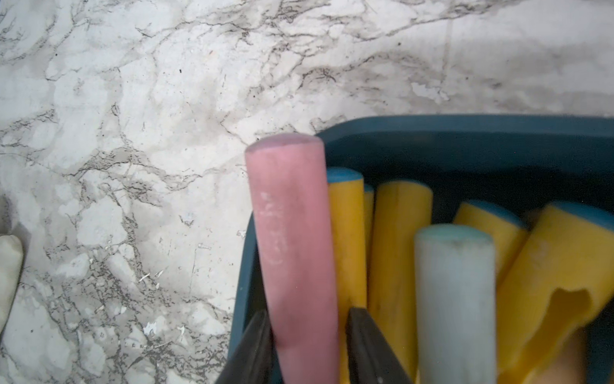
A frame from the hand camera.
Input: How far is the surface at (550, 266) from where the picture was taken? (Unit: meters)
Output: 0.089
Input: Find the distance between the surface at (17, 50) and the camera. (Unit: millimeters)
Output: 286
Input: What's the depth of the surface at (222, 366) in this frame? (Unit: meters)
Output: 0.173
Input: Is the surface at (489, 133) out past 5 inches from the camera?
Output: no
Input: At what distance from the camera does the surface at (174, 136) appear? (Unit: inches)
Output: 8.0
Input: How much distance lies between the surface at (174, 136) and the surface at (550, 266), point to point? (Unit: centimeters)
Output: 22.9
